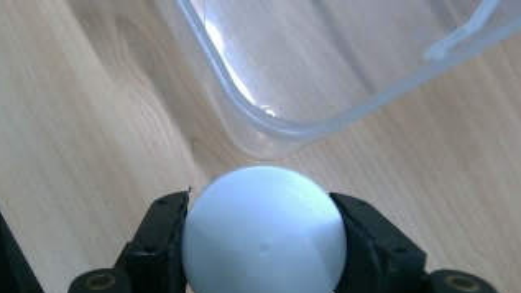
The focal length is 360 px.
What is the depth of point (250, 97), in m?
0.240
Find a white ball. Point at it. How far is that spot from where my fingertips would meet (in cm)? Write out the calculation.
Where the fingertips would meet: pixel (254, 218), depth ≈ 11.2 cm
White ball: pixel (263, 232), depth ≈ 8.4 cm
Ahead = object depth - fingertip depth = 8.4 - 11.2 = -2.8 cm
Right of the fingertips ≈ 0.0 cm
Down from the fingertips ≈ 0.2 cm
Distance = √(ahead² + right² + down²) = √((-2.8)² + 0.0² + 0.2²) = 2.8 cm
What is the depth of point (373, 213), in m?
0.089
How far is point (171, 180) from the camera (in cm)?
23.5
